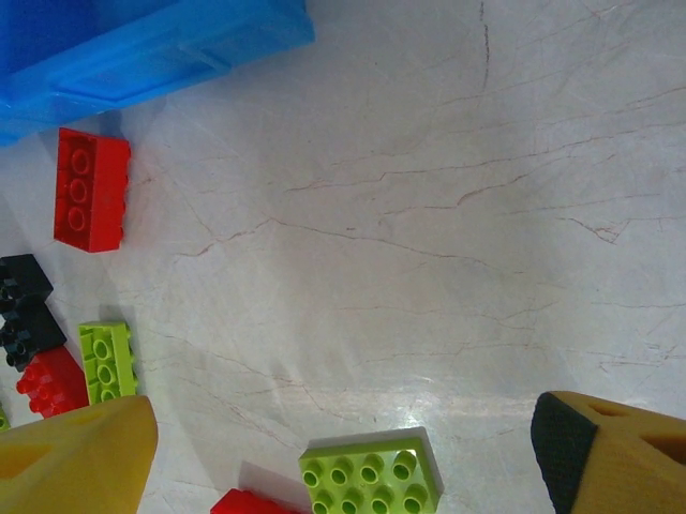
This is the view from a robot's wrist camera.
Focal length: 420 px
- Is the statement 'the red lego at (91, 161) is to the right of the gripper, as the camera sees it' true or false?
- False
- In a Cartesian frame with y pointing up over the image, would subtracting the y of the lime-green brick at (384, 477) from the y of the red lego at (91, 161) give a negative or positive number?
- Positive
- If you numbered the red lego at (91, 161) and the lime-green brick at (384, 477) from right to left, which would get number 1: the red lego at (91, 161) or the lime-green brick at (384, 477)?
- The lime-green brick
